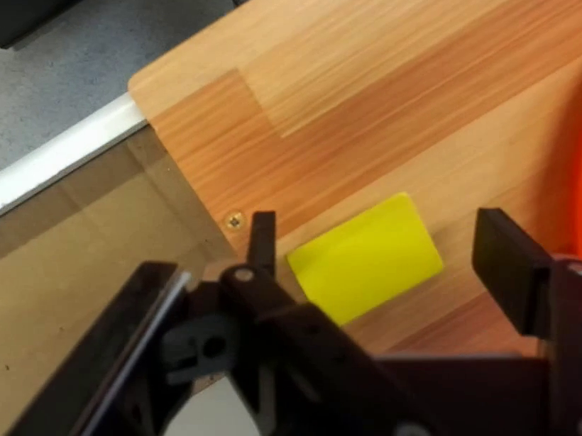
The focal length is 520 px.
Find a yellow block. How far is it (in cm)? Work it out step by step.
Location: (365, 259)
Opposite edges: (305, 295), (426, 229)
Apparent span = √((426 − 305)² + (295 − 229)²) = 138 px
Actual span ≈ 5.0 cm
Distance from the camera = focal length × actual span ÷ apparent span = 520 × 5.0 ÷ 138 = 18.8 cm
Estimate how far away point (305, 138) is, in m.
0.18
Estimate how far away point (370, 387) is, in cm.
7.7
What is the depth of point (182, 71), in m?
0.17
